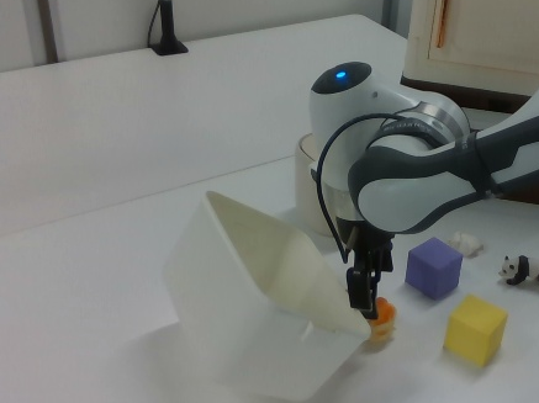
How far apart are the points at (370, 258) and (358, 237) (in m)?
0.04
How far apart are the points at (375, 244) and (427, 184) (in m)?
0.23
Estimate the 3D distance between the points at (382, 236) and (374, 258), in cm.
4.2
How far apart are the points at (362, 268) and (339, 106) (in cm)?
23.0
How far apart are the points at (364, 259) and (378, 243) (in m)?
0.03
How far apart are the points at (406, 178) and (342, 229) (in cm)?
22.8
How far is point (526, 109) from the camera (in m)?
0.69
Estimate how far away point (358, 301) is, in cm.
95.8
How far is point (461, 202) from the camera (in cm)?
73.2
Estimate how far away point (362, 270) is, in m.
0.93
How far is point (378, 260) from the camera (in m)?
0.97
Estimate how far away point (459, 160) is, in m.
0.70
